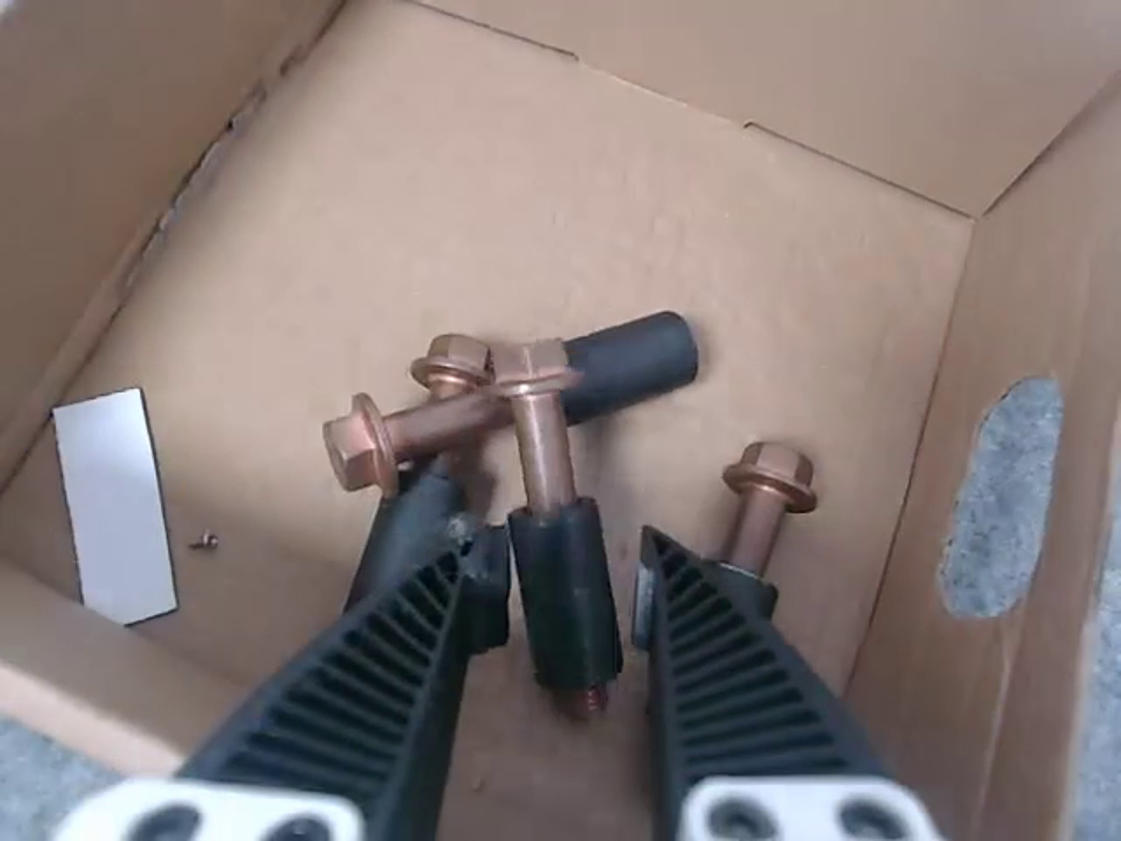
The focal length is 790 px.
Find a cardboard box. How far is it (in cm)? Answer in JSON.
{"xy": [789, 72], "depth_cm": 19.5}
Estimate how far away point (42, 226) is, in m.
0.15
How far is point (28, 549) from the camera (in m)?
0.16
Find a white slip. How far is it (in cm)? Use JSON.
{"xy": [114, 505], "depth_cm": 16.8}
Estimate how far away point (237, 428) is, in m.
0.18
